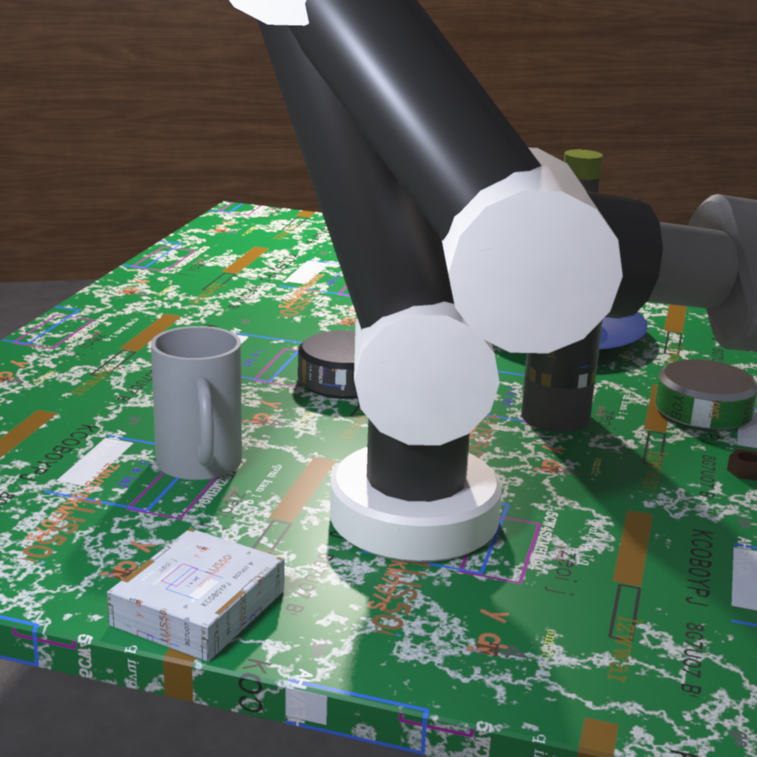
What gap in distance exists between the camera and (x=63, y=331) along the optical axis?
118.3 centimetres

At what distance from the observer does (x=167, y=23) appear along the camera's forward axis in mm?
3378

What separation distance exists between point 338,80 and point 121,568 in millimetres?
352

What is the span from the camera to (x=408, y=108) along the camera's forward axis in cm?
66.7

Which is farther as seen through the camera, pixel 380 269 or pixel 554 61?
pixel 554 61

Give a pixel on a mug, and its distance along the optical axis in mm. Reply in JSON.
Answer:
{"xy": [197, 402], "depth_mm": 890}

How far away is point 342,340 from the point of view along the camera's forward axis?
1094 mm

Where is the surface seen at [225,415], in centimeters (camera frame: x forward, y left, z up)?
(90.6, 11.6, -2.8)

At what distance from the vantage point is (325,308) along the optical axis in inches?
49.95

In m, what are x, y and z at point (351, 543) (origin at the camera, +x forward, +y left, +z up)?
(0.834, 0.019, -0.115)

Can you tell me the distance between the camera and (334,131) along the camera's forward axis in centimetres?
72.5

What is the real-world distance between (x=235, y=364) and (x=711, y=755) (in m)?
0.437

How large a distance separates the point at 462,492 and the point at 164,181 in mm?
2878

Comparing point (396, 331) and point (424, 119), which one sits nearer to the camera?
point (424, 119)

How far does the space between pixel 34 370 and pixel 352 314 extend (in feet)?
1.098

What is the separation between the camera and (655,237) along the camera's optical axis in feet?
2.248

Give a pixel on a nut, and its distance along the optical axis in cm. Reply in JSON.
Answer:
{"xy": [743, 464], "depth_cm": 94.5}

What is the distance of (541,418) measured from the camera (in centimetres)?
101.7

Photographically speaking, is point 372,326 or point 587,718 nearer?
point 587,718
